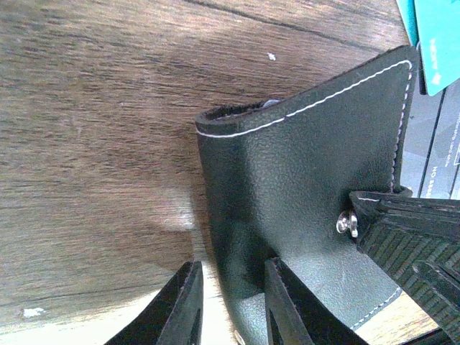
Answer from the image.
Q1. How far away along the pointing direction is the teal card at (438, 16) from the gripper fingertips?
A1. In the gripper's forward direction, the gap from the tips to the teal card at (438, 16) measures 0.044 m.

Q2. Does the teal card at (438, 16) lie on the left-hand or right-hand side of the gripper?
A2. With respect to the fingers, the teal card at (438, 16) is located on the right.

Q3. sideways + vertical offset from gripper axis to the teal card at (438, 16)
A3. To line the gripper up with the teal card at (438, 16) in its own frame, it should move 0.074 m right and 0.081 m up.

